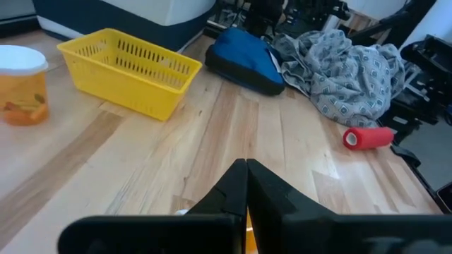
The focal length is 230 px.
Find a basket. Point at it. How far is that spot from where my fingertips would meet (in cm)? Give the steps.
Where the fingertips would meet: at (249, 169), depth ~ 11.0 cm
Basket: at (124, 80), depth ~ 27.7 cm
Ahead = object depth - fingertip depth = 27.7 - 11.0 = 16.7 cm
Right of the fingertips ~ -13.6 cm
Down from the fingertips ~ -7.8 cm
Total distance = sqrt(ahead**2 + right**2 + down**2) = sqrt(16.7**2 + (-13.6)**2 + (-7.8)**2) = 22.9 cm
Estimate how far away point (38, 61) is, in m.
0.218
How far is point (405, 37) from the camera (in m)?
0.617
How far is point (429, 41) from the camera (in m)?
0.809
